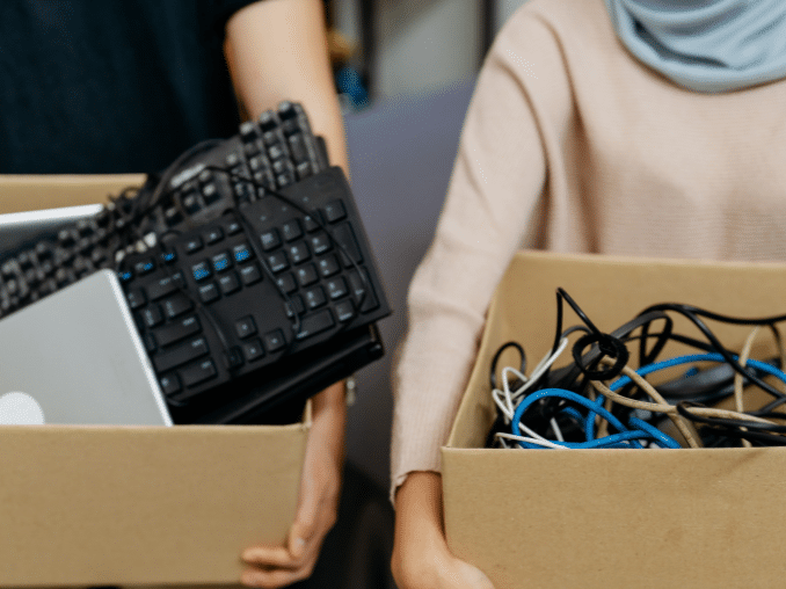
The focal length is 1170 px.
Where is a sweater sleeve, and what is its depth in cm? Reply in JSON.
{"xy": [477, 237], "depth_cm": 99.2}
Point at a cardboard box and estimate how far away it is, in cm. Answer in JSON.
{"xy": [705, 504], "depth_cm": 76.6}
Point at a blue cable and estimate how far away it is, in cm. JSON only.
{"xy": [637, 423], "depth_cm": 88.6}
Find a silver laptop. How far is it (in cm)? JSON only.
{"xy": [37, 366], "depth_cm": 95.9}
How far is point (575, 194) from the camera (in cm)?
108.6
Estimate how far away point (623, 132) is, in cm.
102.7
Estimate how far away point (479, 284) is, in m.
0.98
